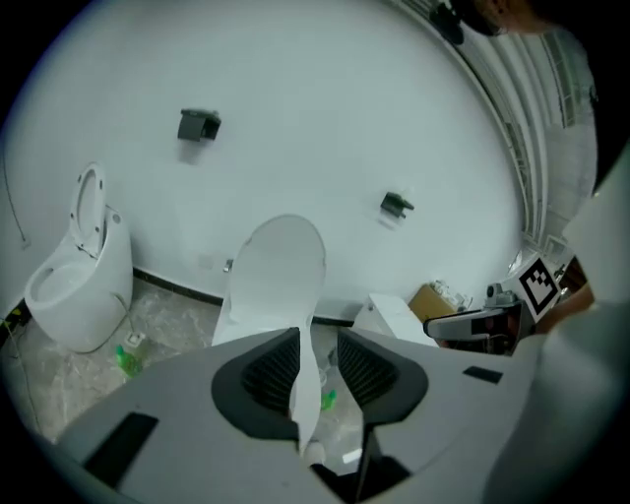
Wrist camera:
> Relative to point column 284, row 370, how far back does point column 274, row 160 sit? Reply in plain English.
That's about 54.3 centimetres.
> Can you tell how far point column 411, row 272 is from the camera? Reply in plain English.
Its depth is about 114.5 centimetres.
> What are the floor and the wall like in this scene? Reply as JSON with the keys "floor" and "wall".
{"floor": "grey, marble-like", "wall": "plain, pale, with a dark skirting strip"}
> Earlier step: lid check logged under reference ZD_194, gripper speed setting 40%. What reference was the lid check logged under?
ZD_194
> Which is further into the scene, the lid at column 282, row 271 or point column 395, row 255? Reply in plain English.
Point column 395, row 255 is more distant.
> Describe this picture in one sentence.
A wide-angle view past a gripper's dark jaws shows a room with white toilets standing along a pale wall, two dark fixtures mounted on the wall, and another device with a black-and-white square marker at the right.
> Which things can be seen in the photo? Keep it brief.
Toilets, dark wall-mounted fixtures, green items on the floor, a brown box, gripper jaws, a square marker
> Range to point column 400, row 255? Reply in plain English.
Looks like 103.9 centimetres.
